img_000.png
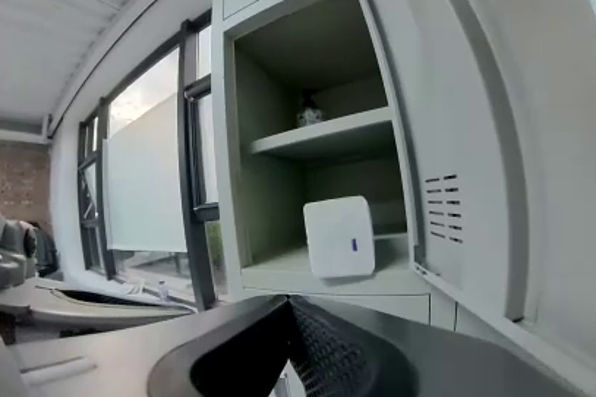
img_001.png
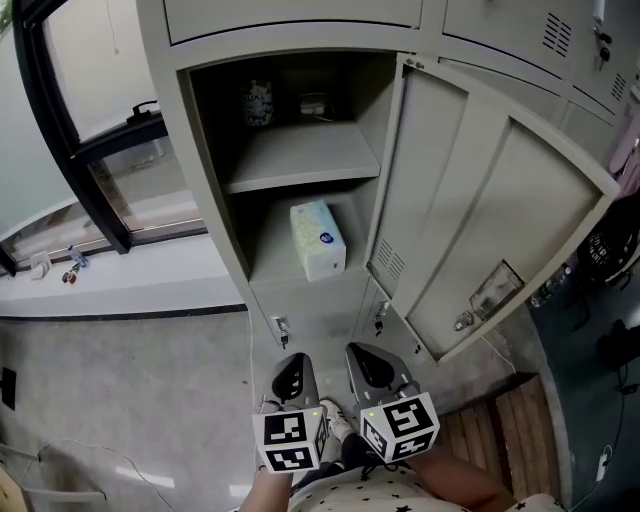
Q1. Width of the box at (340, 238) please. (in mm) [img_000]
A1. 76 millimeters

